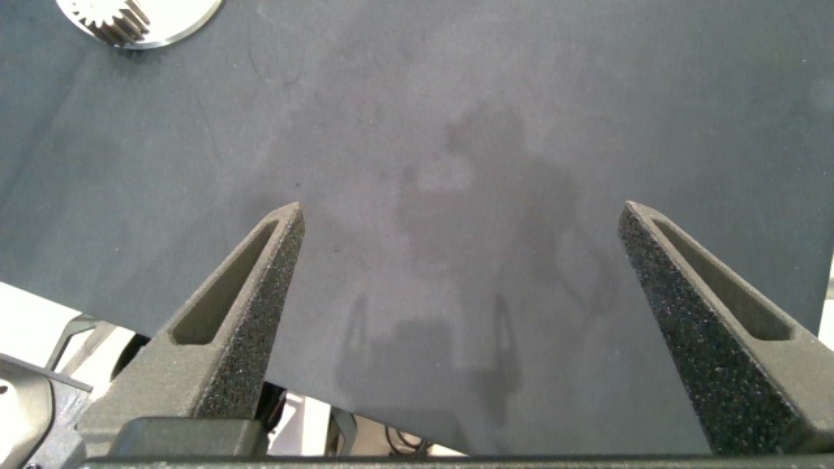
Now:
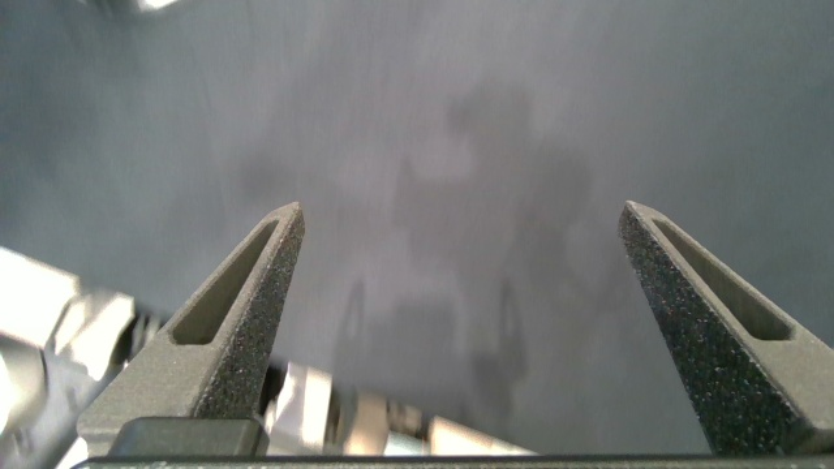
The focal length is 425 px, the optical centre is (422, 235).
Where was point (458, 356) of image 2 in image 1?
[449, 378]
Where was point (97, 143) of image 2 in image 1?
[109, 183]
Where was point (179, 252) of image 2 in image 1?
[185, 283]
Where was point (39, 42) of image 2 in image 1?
[58, 91]
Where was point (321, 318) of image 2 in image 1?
[319, 344]
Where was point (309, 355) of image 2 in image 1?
[308, 380]
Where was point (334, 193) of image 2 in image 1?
[331, 226]
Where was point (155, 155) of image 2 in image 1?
[163, 193]
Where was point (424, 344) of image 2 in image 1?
[417, 368]
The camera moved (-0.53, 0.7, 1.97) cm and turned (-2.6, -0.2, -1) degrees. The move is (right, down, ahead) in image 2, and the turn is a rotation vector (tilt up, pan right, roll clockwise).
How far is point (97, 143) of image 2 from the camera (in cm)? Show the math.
In image 1: (109, 183)
Lens distortion: small
Without the rotation = (109, 183) rotated by (2.6, 0.2, 1) degrees = (110, 158)
Shift in y = 158 - 143 = 15 px
Pixels from centre = 158 - 235 = -77 px
Depth = (focal length × move down - pixels from centre × move ahead) / shift = (425 × 0.7 - (-77) × 1.97) / 15 = (297.5 - (-151.69)) / 15 = 449.19 / 15 = 29.9 cm
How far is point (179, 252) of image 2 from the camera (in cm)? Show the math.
In image 1: (185, 283)
Lens distortion: small
Without the rotation = (185, 283) rotated by (2.6, 0.2, 1) degrees = (187, 259)
Shift in x = 187 - 179 = 8 px, too small to triangulate
Estimated depth ≈ 29.4 cm
